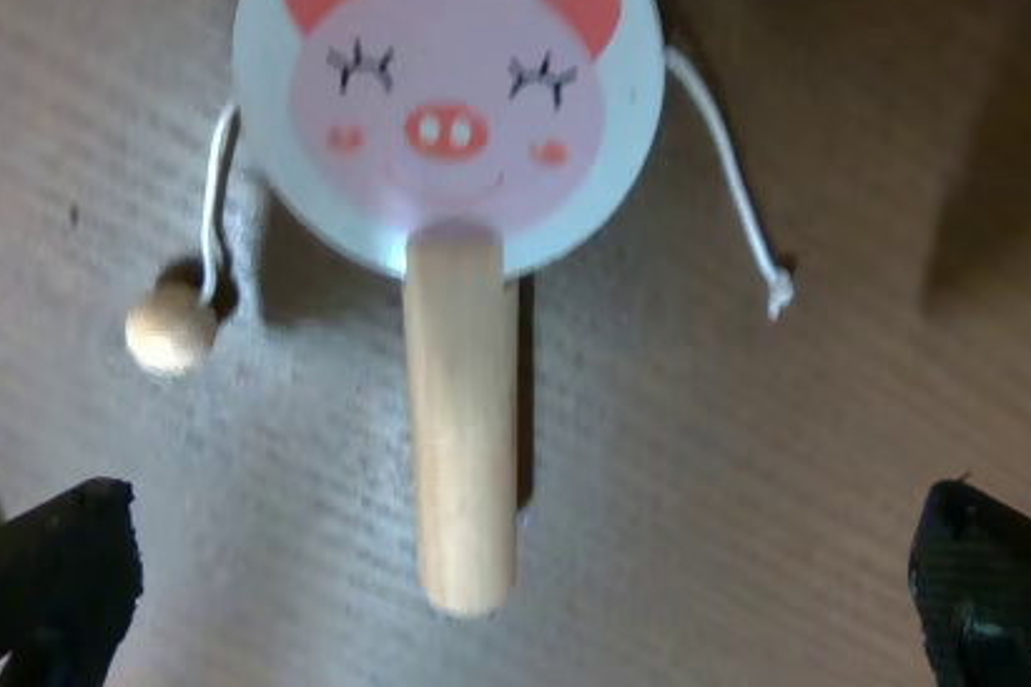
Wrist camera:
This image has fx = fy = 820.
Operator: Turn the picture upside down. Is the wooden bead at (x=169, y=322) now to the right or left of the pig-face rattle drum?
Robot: right
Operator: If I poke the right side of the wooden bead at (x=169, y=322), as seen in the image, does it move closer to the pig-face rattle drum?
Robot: no
